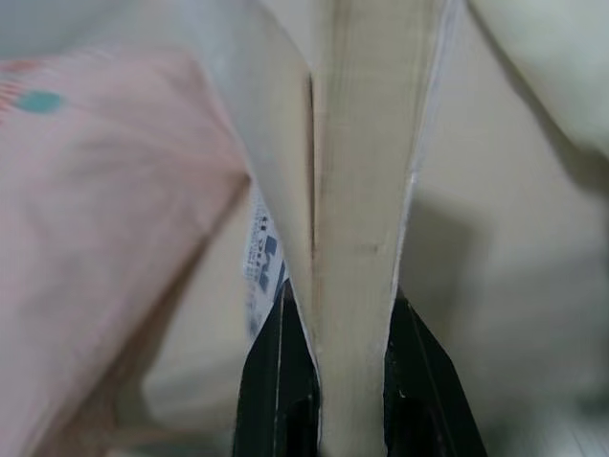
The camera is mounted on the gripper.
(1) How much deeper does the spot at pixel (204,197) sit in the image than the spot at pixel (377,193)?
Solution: 22.8 centimetres
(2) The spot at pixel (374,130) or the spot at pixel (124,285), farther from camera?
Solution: the spot at pixel (124,285)
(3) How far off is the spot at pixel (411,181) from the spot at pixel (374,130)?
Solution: 1.1 centimetres
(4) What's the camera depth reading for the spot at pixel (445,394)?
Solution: 6.6 centimetres
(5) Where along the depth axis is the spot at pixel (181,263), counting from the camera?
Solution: 29.5 centimetres
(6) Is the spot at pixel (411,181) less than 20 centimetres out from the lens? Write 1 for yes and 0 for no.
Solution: 1
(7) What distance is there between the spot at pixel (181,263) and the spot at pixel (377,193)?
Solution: 25.5 centimetres
